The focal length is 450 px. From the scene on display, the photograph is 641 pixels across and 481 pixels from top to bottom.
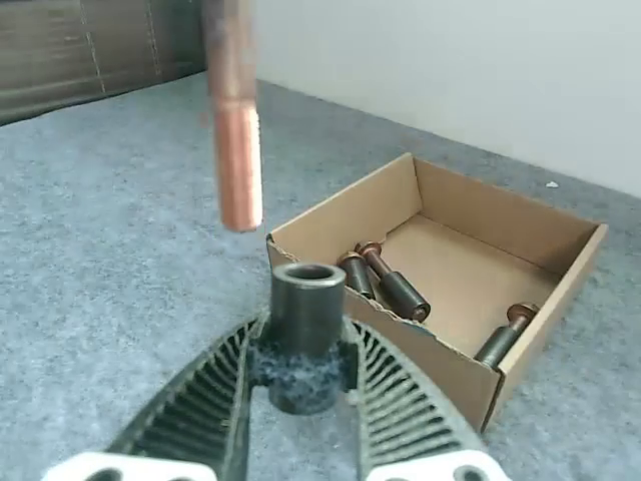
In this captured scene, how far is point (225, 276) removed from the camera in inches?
12.59

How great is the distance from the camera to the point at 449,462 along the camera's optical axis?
7.4 cm

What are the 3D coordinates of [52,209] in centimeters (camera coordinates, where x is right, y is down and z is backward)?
(-24.2, -2.7, -39.2)

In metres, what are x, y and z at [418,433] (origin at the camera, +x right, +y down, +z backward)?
(0.016, 0.035, -0.083)

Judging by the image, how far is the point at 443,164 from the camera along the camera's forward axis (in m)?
0.458

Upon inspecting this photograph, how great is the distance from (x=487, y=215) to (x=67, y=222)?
0.336 metres

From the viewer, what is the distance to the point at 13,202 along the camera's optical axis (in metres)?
0.402

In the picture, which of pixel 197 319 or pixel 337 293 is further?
pixel 197 319

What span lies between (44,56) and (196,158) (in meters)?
0.283

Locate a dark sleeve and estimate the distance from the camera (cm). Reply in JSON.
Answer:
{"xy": [305, 306], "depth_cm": 10.2}

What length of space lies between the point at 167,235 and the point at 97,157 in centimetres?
17.9

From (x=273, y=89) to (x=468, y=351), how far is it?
1.635 feet

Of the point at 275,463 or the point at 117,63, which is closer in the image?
the point at 275,463

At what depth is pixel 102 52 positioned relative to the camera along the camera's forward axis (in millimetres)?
619

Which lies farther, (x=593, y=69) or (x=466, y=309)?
(x=593, y=69)

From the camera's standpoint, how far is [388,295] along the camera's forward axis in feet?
0.943

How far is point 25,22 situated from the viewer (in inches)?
21.32

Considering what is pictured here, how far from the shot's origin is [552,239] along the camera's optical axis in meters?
0.308
